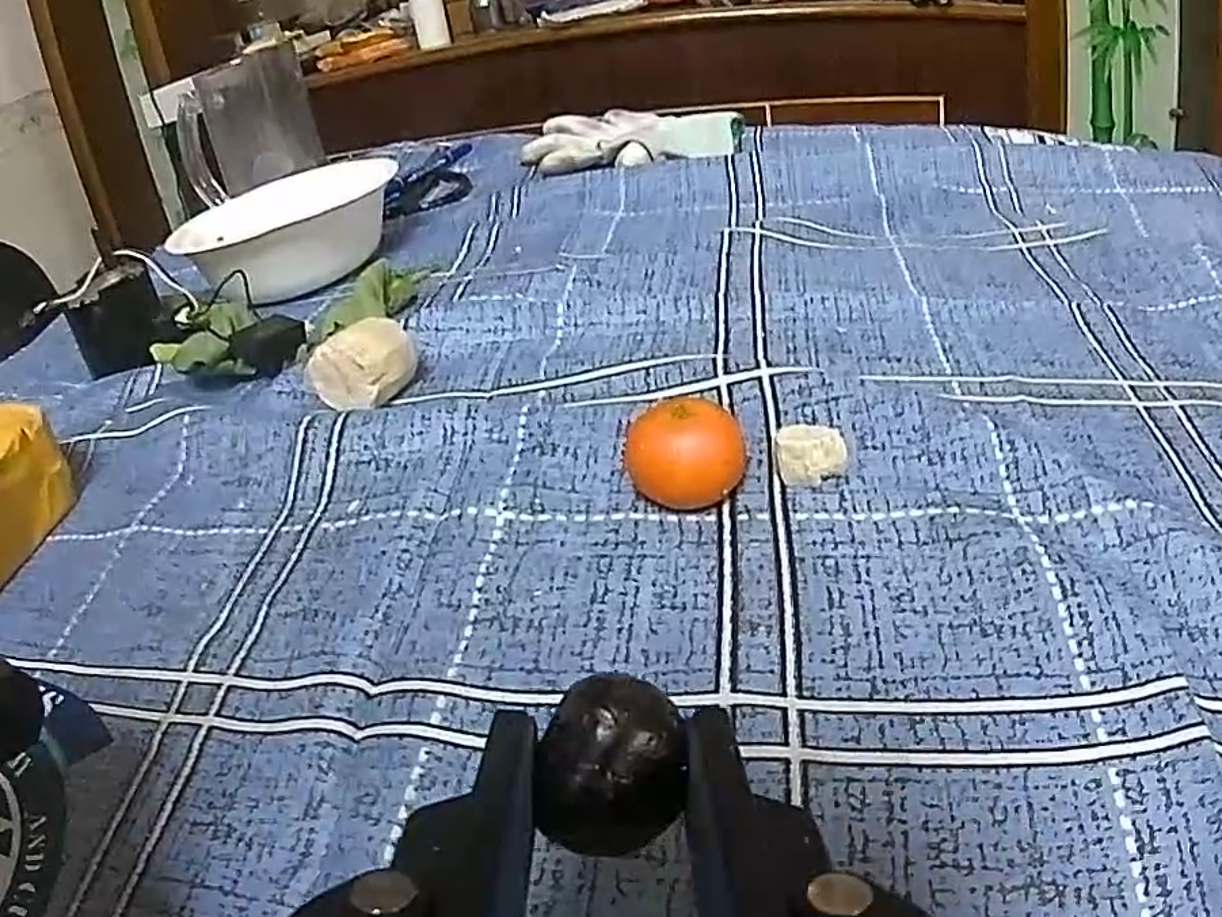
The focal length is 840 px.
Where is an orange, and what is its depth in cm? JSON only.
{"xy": [684, 456], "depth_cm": 23.6}
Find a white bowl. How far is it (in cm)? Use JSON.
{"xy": [308, 229], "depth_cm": 41.9}
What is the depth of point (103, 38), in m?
1.109
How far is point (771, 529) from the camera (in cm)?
23.6
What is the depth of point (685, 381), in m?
0.304
